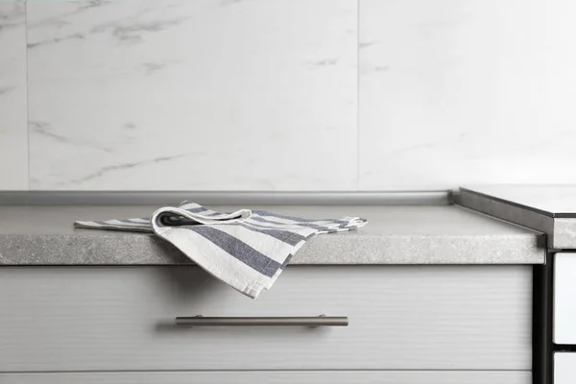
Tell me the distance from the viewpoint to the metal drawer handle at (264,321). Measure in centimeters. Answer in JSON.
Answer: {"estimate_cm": 141.8}
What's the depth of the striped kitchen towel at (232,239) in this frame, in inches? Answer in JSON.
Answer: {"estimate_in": 55.0}
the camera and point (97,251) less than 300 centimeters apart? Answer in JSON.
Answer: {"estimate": true}
